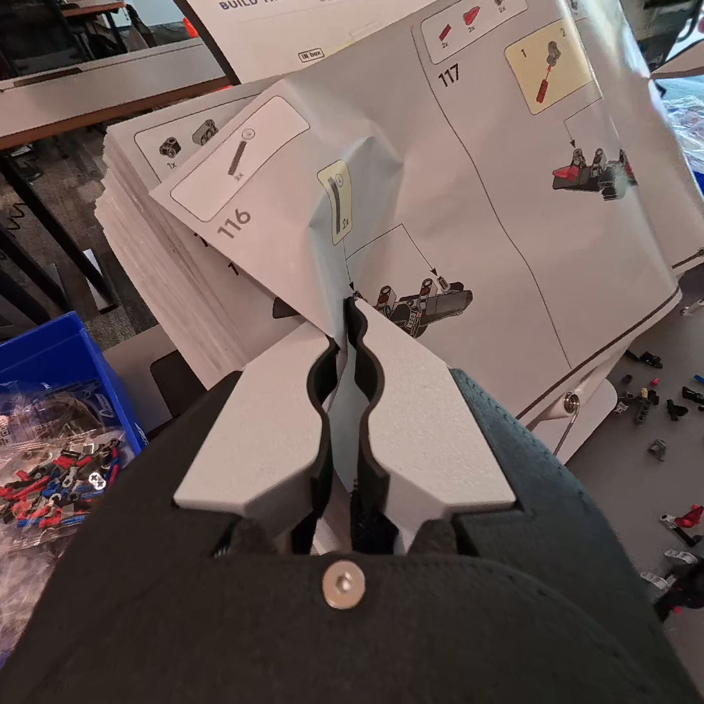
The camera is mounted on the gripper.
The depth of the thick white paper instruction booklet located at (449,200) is 6.5in.
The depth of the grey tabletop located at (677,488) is 13.2in.
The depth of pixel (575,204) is 7.3in.
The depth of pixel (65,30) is 90.4in.
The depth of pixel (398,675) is 1.7in.
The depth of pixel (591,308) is 7.5in.
